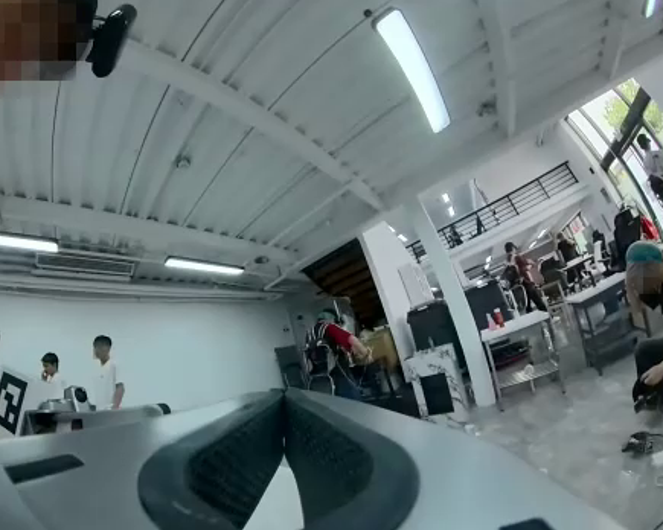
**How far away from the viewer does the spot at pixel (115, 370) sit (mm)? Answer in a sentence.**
The z-distance from the camera to the spot at pixel (115, 370) is 1589 millimeters.

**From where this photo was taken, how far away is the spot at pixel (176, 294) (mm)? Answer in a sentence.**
From where the picture was taken, the spot at pixel (176, 294) is about 3153 millimeters away.

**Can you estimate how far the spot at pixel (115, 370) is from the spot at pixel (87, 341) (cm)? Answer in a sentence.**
The vector from the spot at pixel (87, 341) to the spot at pixel (115, 370) has a length of 124.8 centimeters.

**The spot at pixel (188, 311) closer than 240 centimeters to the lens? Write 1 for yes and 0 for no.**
0

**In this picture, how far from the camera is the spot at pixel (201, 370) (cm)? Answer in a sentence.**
From where the picture was taken, the spot at pixel (201, 370) is about 326.9 centimeters away.

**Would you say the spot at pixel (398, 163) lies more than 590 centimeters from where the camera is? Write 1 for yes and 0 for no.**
0

